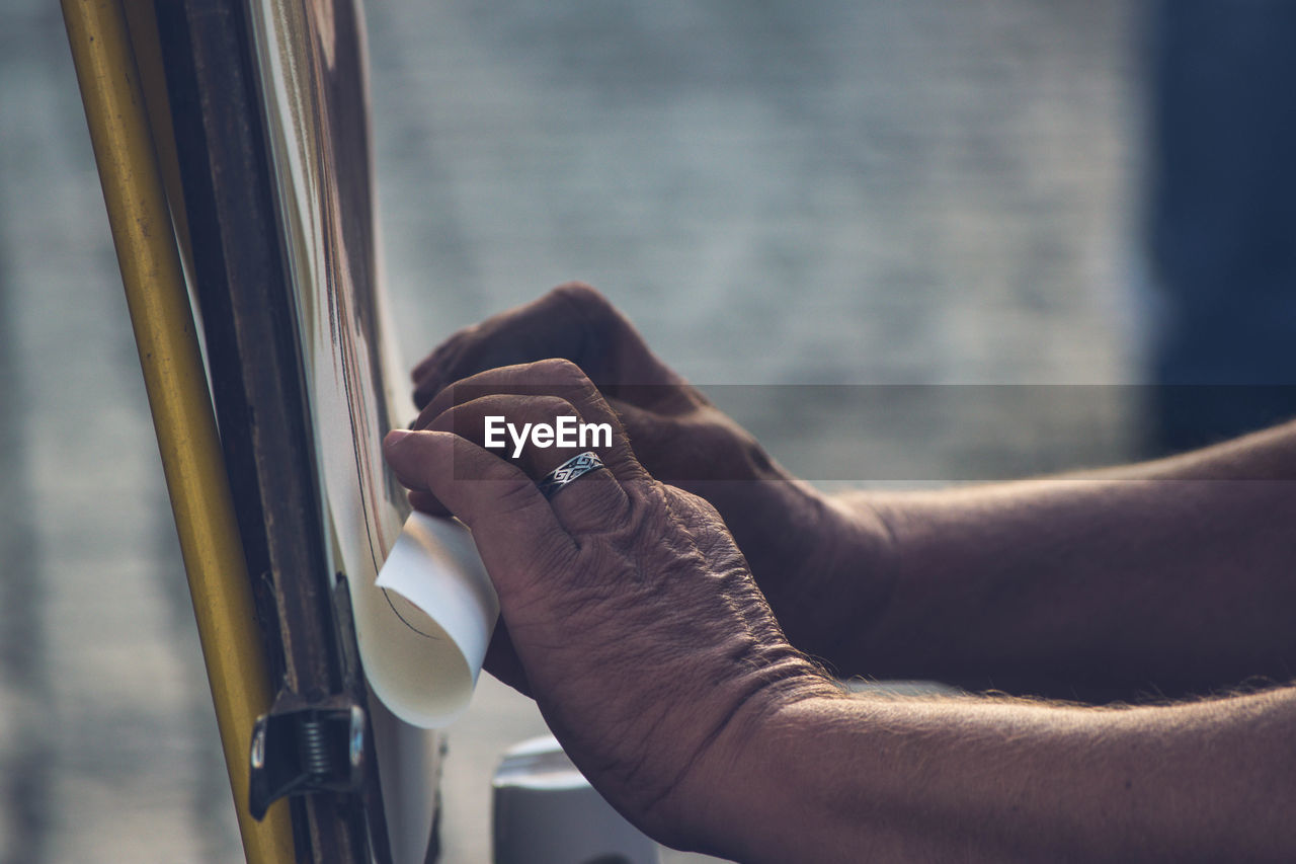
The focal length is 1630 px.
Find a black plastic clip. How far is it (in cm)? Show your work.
Position in the image: (305, 750)
Endpoints: (248, 795), (363, 711)
Apparent span = sqrt((363 - 248)**2 + (795 - 711)**2) = 142 px
Real span ~ 4.0 cm
Distance = focal length * real span / apparent span = 1630 * 4.0 / 142 = 45.9 cm
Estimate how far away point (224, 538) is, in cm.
45.7
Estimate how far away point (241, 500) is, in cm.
46.1
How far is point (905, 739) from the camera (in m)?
0.494
